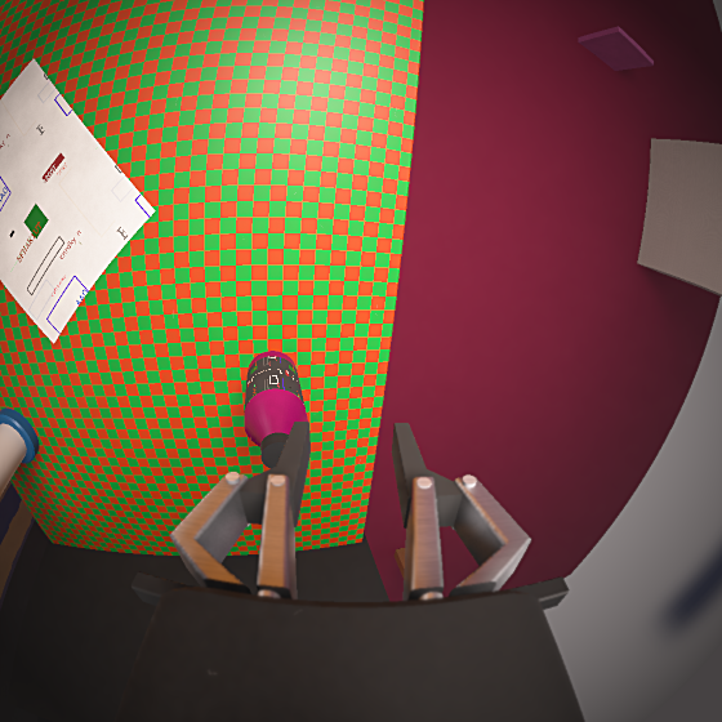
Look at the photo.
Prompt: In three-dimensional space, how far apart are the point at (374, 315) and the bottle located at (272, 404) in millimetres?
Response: 167

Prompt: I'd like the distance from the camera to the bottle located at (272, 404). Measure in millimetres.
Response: 277

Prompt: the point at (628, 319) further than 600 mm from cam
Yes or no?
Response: Yes.

